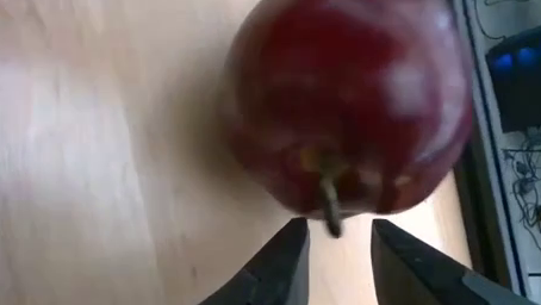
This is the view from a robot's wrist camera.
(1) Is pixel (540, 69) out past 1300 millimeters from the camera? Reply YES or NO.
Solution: YES
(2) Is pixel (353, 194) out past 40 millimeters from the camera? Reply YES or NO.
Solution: YES
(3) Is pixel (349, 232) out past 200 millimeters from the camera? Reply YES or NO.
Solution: NO
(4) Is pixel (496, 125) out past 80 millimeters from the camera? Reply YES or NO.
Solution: YES
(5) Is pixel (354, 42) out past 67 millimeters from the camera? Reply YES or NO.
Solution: YES
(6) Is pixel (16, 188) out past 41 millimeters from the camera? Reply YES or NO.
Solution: YES
